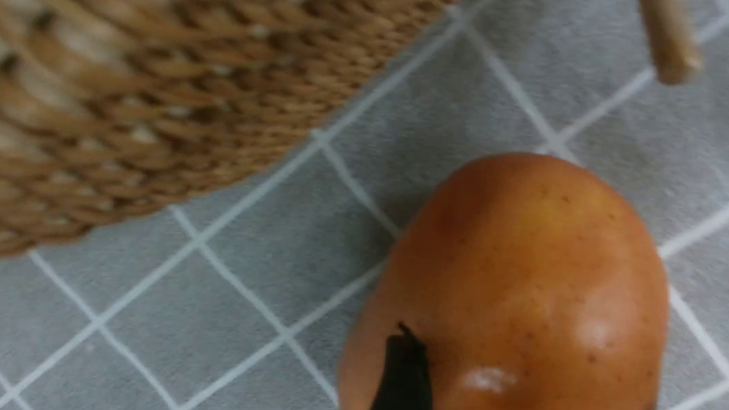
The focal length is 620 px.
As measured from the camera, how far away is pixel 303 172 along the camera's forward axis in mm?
168

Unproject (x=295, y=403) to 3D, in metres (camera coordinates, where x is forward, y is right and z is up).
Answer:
(0.181, -0.020, -0.059)

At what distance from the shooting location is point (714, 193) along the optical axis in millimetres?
153

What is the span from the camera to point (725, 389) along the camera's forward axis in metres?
0.113

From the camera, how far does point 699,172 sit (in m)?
0.152

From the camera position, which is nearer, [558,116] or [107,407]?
[558,116]

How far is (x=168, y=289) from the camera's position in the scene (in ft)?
0.595

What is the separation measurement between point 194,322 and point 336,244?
0.165 feet

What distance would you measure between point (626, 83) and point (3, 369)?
0.202 meters

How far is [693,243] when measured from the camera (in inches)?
6.12

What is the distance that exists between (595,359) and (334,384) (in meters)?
0.087

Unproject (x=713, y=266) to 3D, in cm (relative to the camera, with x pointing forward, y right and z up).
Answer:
(15.5, 8.6, -1.5)

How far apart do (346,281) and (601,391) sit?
0.078 metres

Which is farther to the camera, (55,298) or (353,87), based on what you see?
(55,298)

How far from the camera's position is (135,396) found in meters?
0.190

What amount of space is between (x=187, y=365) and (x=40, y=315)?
0.050m

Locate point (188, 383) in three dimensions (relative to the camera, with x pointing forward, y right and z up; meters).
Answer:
(0.186, -0.053, -0.055)

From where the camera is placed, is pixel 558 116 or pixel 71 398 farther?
pixel 71 398

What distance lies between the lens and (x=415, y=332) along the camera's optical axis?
117 millimetres

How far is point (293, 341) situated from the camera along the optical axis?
0.177 metres
